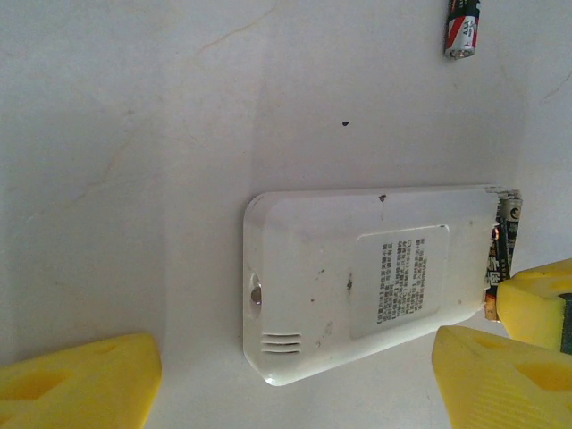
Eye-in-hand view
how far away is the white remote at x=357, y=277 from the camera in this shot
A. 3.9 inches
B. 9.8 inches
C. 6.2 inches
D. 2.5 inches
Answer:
A.
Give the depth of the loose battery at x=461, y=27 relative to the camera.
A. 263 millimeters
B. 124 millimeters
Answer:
B.
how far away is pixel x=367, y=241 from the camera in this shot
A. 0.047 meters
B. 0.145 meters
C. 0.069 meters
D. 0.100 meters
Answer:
D.
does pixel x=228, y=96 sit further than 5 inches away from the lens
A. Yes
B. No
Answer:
B.
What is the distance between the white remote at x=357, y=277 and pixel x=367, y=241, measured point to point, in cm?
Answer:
1.1 centimeters.
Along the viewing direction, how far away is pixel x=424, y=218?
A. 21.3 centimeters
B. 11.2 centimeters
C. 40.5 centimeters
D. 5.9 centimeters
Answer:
B.
